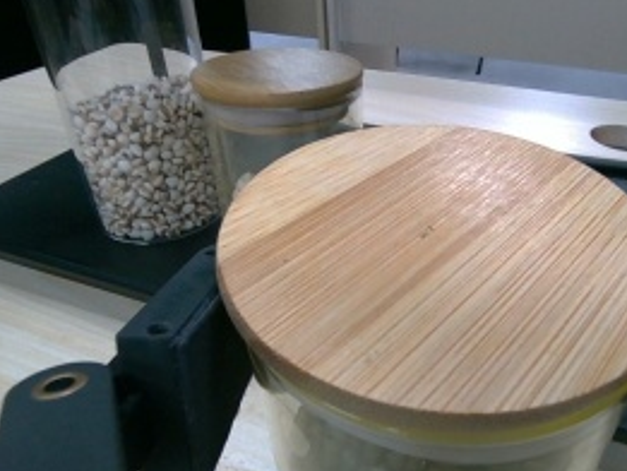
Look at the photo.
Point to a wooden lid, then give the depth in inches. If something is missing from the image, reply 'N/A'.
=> <443, 270>, 3 in
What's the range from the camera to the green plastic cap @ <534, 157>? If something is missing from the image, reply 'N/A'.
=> N/A
